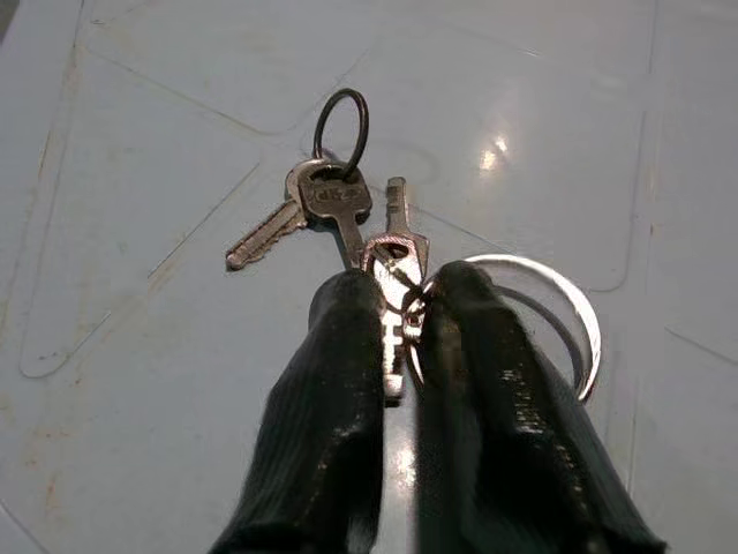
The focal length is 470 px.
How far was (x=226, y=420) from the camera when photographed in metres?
0.10

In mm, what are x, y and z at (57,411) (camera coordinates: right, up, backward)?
(-63, -29, -95)

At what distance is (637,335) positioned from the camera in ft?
0.37

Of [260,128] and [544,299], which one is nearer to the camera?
[544,299]

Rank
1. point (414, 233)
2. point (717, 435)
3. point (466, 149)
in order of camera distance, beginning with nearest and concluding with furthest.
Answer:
point (717, 435) < point (414, 233) < point (466, 149)

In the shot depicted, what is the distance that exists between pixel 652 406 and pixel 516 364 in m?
0.06

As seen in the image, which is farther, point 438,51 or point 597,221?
point 438,51

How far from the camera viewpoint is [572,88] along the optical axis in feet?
0.60

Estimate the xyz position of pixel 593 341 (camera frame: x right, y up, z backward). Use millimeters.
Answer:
(53, -17, -107)

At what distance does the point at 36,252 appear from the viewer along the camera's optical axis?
0.12m

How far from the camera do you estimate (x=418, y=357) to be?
103mm

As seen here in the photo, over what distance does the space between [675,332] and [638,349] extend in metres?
0.01

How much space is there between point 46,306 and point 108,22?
151 millimetres

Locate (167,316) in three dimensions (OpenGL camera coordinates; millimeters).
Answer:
(-47, -11, -110)

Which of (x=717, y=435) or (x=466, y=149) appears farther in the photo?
(x=466, y=149)

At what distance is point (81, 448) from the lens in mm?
91

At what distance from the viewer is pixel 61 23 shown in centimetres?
19.7

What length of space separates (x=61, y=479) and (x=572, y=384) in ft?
0.35

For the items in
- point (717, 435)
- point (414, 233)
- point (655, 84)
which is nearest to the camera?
point (717, 435)

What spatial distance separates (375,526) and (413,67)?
0.17 metres

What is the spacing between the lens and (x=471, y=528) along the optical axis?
0.07 m

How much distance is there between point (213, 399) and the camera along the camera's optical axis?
99 mm

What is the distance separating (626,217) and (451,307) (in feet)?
0.28
